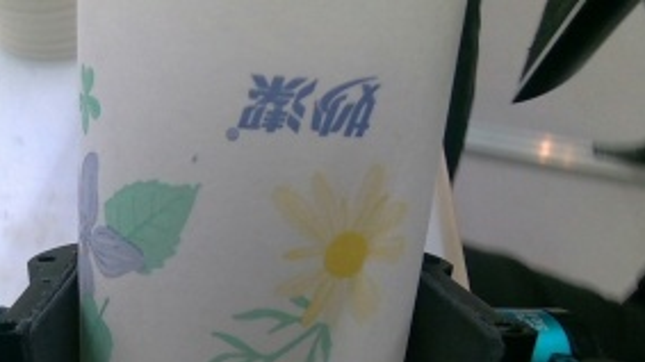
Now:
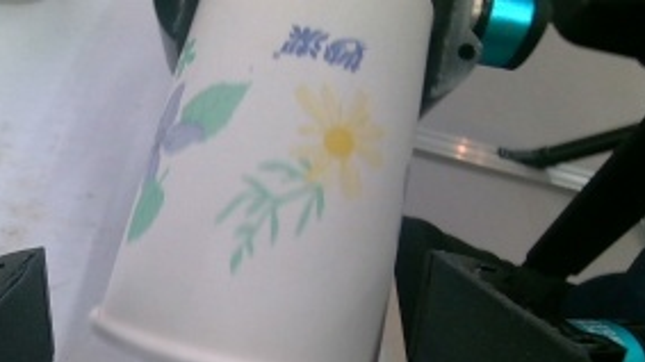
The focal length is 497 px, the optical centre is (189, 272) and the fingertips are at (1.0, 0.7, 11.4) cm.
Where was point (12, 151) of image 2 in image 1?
[57, 223]
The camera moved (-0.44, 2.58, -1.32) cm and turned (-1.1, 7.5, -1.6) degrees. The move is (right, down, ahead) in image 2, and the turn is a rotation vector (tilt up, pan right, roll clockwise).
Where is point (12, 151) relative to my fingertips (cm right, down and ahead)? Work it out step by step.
Match in image 1: (57, 223)
Lens distortion: small
With the camera's turn undone = (57, 223) rotated by (1.1, -7.5, 1.6) degrees = (-14, 206)
Shift in y = 206 - 151 = 55 px
Pixels from centre = 206 - 272 = -66 px
Depth = (focal length × move down - pixels from centre × move ahead) / shift = (497 × 2.58 - (-66) × (-1.32)) / 55 = (1282.26 - 87.12) / 55 = 1195.14 / 55 = 21.7 cm
Right of the camera = (x - centre x) × depth / focal length = (12 - 189) × 21.7 / 497 = -7.7 cm
Down from the camera = (y - centre y) × depth / focal length = (151 - 272) × 21.7 / 497 = -5.3 cm
Offset = (right, down, depth) - fingertips = (-7.7, -5.3, 21.7) - (1.0, 0.7, 11.4) = (-8.7, -6.0, 10.3) cm
Between the fingers? no
